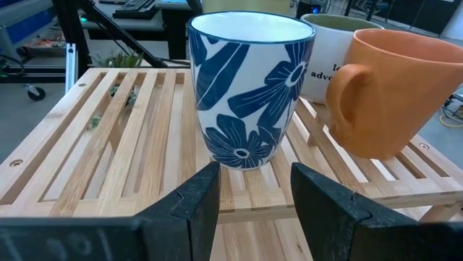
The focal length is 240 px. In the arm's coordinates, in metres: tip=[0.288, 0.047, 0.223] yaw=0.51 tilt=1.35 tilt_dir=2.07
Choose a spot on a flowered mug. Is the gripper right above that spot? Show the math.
Flowered mug: pixel (249, 86)
Where the gripper would land: (243, 253)
Error right in the picture ≈ -0.001 m
Error up in the picture ≈ 0.053 m
Picture right, in the arm's axes = (cos(yaw), sin(yaw)) = (cos(0.51), sin(0.51)) = (0.873, 0.488)
Picture up, in the arm's axes = (-sin(yaw), cos(yaw)) = (-0.488, 0.873)
Move = error right * picture right + error up * picture up = -0.001 * (0.873, 0.488) + 0.053 * (-0.488, 0.873) = (-0.027, 0.046) m
Target = tip + move = (0.288, 0.047) + (-0.027, 0.046) = (0.261, 0.093) m
Distance to move = sqrt((-0.027)^2 + 0.046^2) = 0.053 m
Lined up (within 0.02 m)? 0.053 >= 0.02, so no
